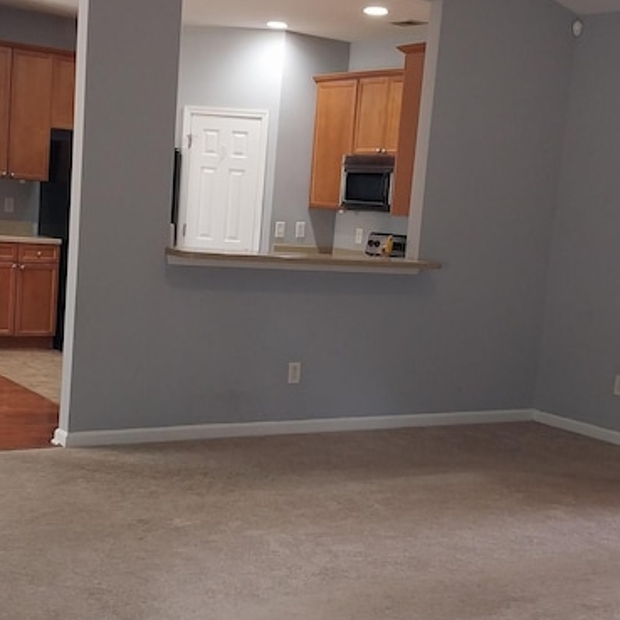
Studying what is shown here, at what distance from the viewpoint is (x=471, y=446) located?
5.72 m

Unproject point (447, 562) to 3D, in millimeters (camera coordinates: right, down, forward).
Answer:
(509, 935, 3765)

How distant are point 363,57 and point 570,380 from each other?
3365mm

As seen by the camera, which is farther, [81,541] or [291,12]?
[291,12]

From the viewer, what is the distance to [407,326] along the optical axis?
5958mm

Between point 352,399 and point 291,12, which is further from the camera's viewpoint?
point 291,12

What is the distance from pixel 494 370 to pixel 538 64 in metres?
1.89

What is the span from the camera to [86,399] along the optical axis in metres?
4.87

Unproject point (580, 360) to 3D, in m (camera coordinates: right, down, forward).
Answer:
(1.68, 0.31, 6.38)

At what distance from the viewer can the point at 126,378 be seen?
4982 millimetres

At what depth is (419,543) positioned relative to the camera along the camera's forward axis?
3947 mm

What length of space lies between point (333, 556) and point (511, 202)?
3229mm

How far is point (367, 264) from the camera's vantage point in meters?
5.61

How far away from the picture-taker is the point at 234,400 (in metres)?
5.37

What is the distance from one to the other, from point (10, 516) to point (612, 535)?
2.46m

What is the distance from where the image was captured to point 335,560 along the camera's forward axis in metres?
3.67

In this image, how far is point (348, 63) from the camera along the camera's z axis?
334 inches

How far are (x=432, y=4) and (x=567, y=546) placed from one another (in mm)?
3259

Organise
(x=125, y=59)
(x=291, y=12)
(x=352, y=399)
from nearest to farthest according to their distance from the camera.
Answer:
(x=125, y=59), (x=352, y=399), (x=291, y=12)

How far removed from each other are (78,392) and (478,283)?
2614 millimetres

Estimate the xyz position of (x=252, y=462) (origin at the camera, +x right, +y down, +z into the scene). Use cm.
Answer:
(-28, 74, 490)

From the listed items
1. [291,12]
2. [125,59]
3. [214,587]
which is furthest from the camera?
[291,12]

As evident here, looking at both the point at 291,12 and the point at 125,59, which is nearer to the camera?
the point at 125,59
